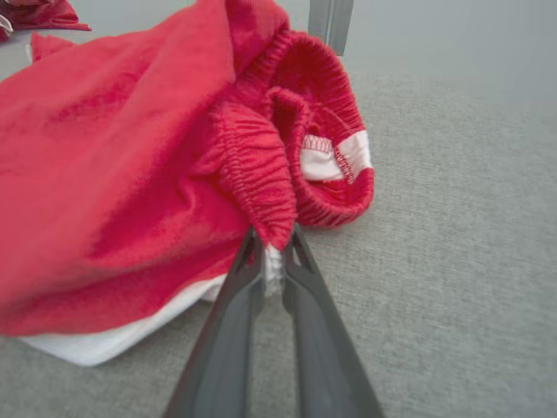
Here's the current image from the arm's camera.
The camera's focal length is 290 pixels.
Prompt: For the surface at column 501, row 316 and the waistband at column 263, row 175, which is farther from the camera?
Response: surface at column 501, row 316

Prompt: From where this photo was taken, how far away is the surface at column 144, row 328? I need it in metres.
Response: 0.100

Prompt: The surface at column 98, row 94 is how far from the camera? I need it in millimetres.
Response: 123

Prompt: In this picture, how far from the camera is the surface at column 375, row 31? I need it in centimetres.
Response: 52.1

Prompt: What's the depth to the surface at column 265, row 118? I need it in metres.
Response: 0.110

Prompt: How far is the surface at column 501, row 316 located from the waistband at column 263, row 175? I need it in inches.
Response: 4.4

